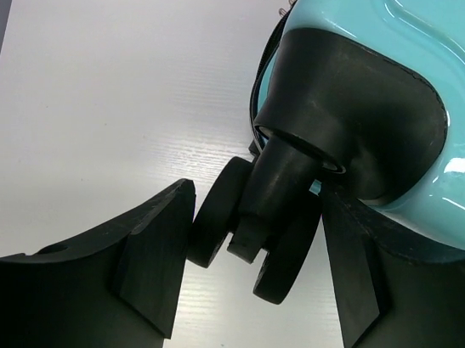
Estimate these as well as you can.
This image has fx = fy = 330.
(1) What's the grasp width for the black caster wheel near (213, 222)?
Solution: That'd be about 1.3 cm.
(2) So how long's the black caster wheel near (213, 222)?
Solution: 4.6 cm or so.
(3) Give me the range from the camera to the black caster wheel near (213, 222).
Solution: Approximately 12.9 cm.
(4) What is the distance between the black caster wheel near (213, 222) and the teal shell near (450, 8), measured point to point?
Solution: I'd say 11.9 cm.
